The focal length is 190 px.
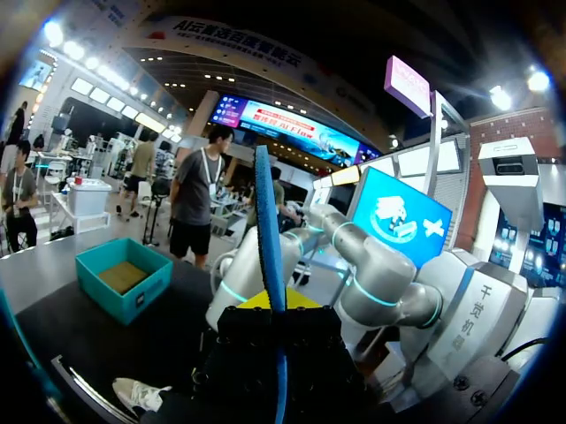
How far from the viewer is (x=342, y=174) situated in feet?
19.983

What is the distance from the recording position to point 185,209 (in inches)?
57.11

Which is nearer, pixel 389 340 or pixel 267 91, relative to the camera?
pixel 389 340

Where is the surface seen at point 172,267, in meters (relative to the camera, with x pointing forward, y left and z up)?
(0.912, 0.620, -0.291)

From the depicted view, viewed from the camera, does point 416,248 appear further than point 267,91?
No

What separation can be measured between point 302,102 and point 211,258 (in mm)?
5532

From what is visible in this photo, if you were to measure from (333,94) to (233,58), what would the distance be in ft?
10.497

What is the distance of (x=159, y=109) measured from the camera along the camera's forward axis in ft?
17.578

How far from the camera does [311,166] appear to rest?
272.73 inches

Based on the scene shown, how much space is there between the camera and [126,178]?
3237 millimetres

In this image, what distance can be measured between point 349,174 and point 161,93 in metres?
7.904

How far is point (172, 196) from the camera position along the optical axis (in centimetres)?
141.3

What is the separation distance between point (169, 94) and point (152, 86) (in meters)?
1.033

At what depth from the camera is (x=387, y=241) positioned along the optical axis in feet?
4.624

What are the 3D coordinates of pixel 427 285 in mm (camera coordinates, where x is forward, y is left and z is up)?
(391, -422, -201)

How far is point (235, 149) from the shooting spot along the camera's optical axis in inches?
257.99

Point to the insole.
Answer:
(268, 230)

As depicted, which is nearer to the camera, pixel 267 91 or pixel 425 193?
pixel 425 193
